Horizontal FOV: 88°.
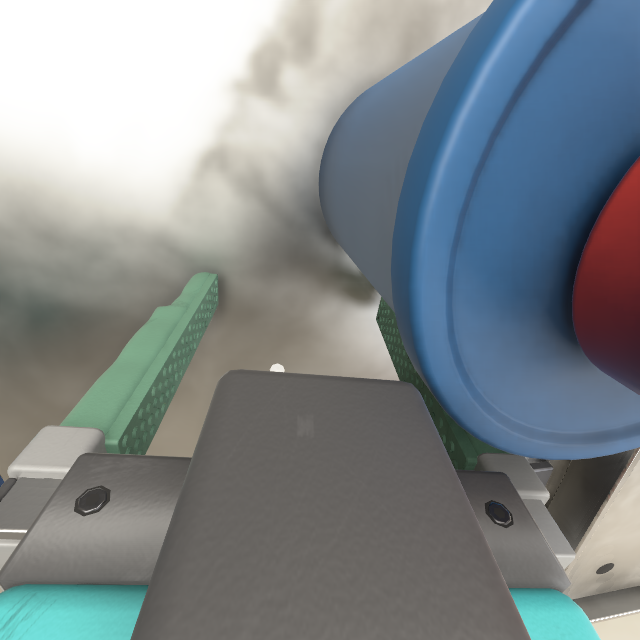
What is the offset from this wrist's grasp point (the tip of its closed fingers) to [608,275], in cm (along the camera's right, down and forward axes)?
(4.6, 0.6, -12.6)

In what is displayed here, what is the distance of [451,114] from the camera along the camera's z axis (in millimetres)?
38

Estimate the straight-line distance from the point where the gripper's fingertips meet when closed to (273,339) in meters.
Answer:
0.031

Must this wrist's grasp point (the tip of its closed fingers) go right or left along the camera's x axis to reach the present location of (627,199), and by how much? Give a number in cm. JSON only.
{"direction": "right", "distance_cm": 4.7}

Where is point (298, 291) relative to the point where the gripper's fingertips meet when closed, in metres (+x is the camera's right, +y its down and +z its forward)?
(-0.001, -0.003, 0.005)

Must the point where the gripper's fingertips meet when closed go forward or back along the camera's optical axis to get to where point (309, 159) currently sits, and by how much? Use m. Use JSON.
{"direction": "back", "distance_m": 0.022}

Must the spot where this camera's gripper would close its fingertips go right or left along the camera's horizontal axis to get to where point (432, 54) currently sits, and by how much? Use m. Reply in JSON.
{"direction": "right", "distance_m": 0.033}

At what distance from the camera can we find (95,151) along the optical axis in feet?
0.435

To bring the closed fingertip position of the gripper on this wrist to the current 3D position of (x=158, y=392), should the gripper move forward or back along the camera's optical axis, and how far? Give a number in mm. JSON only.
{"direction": "back", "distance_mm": 73}

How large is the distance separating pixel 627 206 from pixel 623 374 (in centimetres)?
2.3

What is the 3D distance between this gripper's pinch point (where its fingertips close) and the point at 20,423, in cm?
16.9

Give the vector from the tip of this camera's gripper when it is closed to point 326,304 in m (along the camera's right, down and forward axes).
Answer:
(0.013, 0.003, 0.010)

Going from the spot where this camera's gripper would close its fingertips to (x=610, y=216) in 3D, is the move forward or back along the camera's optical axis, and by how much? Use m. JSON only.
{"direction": "back", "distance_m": 0.126}

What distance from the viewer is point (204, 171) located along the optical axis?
14.2cm

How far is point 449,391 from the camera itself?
0.184ft

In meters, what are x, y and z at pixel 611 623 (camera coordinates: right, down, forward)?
(0.764, 0.795, 0.870)

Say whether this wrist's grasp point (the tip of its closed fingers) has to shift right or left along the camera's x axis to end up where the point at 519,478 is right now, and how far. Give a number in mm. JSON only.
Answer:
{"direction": "right", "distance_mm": 56}

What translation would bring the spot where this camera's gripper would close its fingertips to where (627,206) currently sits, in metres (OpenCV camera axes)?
(0.047, -0.002, -0.128)
